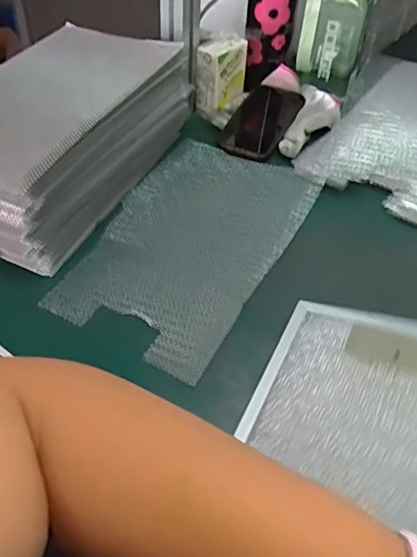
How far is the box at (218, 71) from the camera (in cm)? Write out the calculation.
Endpoints: (222, 39), (218, 110)
Actual span ≈ 10.7 cm
Span in the image = √((222 − 218)² + (110 − 39)²) = 71 px
Focal length ≈ 540 px
Depth = focal length × actual span ÷ span in the image = 540 × 10.7 ÷ 71 = 81.4 cm
